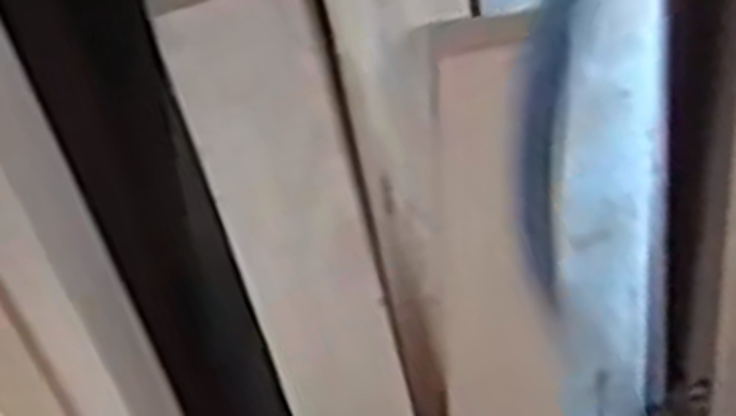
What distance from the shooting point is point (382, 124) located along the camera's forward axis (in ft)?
3.323

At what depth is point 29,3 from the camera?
1.199m

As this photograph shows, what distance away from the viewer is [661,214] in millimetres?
1241

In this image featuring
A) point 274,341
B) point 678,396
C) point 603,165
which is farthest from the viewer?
point 678,396

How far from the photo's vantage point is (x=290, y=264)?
102.7 centimetres

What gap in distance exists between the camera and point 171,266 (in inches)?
54.73

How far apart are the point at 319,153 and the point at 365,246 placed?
0.093m

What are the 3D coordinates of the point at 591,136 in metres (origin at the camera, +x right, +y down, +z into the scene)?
(0.177, -0.056, 1.143)

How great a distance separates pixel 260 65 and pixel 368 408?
13.72 inches

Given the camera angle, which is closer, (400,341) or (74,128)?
(400,341)

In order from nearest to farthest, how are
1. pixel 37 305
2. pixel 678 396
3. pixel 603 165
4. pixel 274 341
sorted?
1. pixel 37 305
2. pixel 274 341
3. pixel 603 165
4. pixel 678 396

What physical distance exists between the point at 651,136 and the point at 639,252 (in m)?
0.143

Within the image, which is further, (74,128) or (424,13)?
(74,128)

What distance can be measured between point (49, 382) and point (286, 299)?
0.181m

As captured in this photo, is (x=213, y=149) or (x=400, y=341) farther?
(x=400, y=341)

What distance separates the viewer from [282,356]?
1.086 meters

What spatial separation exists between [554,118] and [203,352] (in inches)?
37.36

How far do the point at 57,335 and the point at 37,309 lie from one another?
0.100 feet

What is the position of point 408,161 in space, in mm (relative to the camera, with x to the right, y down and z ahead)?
(29, -33, 1033)

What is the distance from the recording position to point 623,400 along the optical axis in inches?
56.34

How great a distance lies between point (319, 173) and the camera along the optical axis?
99.2 cm

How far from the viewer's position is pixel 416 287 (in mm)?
1127

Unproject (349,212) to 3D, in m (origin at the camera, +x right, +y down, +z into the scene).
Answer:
(-0.012, 0.003, 1.021)
